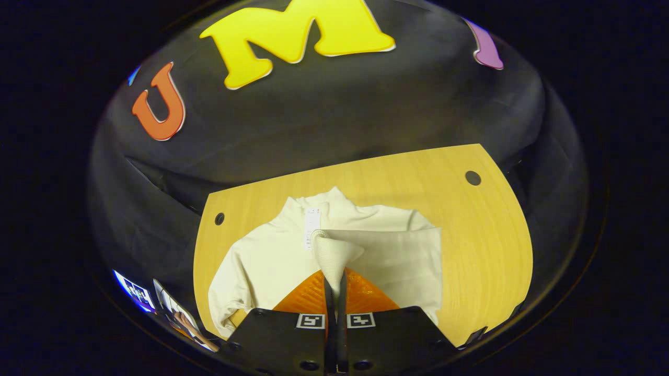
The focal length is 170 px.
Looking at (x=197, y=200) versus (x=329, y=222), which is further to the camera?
(x=197, y=200)

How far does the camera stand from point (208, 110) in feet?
0.974

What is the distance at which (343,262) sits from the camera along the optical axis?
13.5cm

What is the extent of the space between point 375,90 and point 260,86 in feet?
0.867

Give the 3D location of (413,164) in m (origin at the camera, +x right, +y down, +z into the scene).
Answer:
(0.239, -0.098, 0.475)

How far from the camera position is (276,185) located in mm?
544

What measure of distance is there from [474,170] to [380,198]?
1.167 feet

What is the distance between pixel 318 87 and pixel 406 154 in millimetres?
358

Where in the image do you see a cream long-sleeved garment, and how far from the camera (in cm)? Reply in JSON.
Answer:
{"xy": [272, 250], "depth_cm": 39.8}

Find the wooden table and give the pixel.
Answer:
(485, 245)

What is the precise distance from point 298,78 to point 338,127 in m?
0.185

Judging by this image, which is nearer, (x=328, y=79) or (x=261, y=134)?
(x=328, y=79)

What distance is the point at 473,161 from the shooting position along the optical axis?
0.427 metres

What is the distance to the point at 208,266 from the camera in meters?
0.405

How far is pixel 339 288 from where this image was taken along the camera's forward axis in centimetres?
10.7

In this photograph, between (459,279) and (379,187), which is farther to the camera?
(379,187)

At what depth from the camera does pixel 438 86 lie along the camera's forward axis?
277 mm

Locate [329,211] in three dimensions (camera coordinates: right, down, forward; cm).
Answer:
(-1.6, 5.5, 43.3)

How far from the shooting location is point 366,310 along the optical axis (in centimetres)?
7.4
